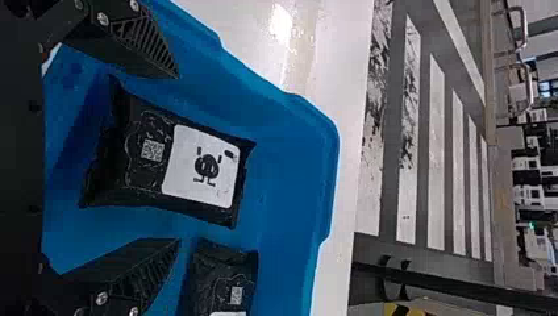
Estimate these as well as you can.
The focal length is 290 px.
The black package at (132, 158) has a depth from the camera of 7.2 inches.
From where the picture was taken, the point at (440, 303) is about 90.8 inches away.
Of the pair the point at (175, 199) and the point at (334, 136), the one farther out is the point at (334, 136).
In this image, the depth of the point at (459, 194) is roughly 146.4 inches.
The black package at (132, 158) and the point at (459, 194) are 169.6 inches apart.
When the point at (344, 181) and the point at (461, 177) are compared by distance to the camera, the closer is the point at (344, 181).
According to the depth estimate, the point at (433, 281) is 48.3 inches from the camera.
